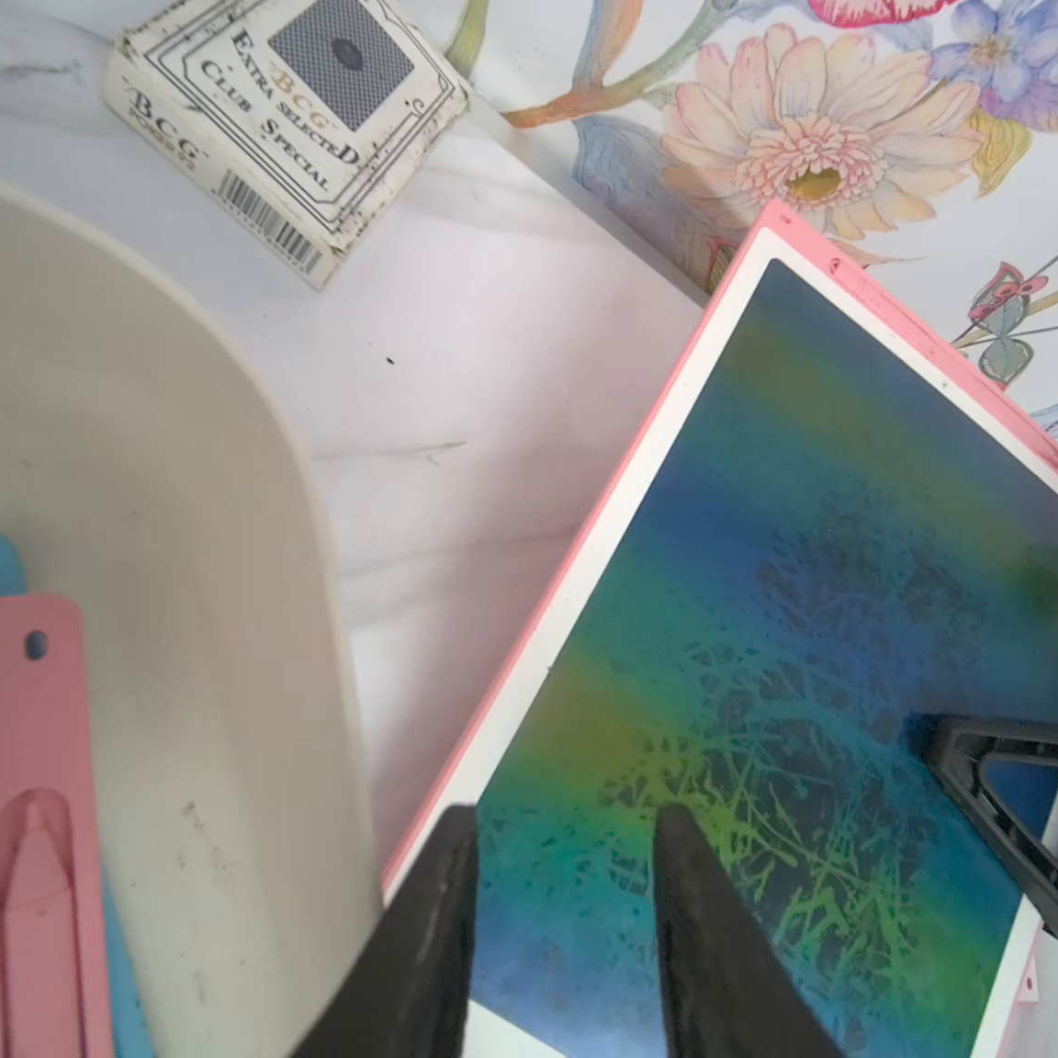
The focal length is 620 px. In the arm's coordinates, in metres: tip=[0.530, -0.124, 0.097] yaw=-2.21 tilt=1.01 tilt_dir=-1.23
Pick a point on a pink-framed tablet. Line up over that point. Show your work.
Pink-framed tablet: at (793, 624)
Going straight down, the gripper lands at: (344, 790)
Gap right in the image ≈ 0.109 m
Gap up in the image ≈ 0.041 m
Image right, in the arm's axes = (cos(yaw), sin(yaw)) = (cos(-2.21), sin(-2.21)) = (-0.597, -0.803)
Image up, in the arm's axes = (-sin(yaw), cos(yaw)) = (0.803, -0.597)
Move = gap right × image right + gap up × image up = 0.109 × (-0.597, -0.803) + 0.041 × (0.803, -0.597) = (-0.032, -0.112) m
Goal = tip + move = (0.530, -0.124) + (-0.032, -0.112) = (0.498, -0.236) m
Distance to move = √((-0.032)² + (-0.112)²) = 0.116 m
Already lined up (within 0.02 m)? 0.116 ≥ 0.02, so no
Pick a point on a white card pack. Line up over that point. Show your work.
White card pack: at (286, 108)
Going straight down, the gripper lands at: (344, 790)
Gap right in the image ≈ -0.041 m
Gap up in the image ≈ 0.165 m
Image right, in the arm's axes = (cos(yaw), sin(yaw)) = (cos(-2.21), sin(-2.21)) = (-0.597, -0.803)
Image up, in the arm's axes = (-sin(yaw), cos(yaw)) = (0.803, -0.597)
Move = gap right × image right + gap up × image up = -0.041 × (-0.597, -0.803) + 0.165 × (0.803, -0.597) = (0.157, -0.066) m
Goal = tip + move = (0.530, -0.124) + (0.157, -0.066) = (0.687, -0.190) m
Distance to move = √(0.157² + (-0.066)²) = 0.170 m
Already lined up (within 0.02 m)? 0.170 ≥ 0.02, so no
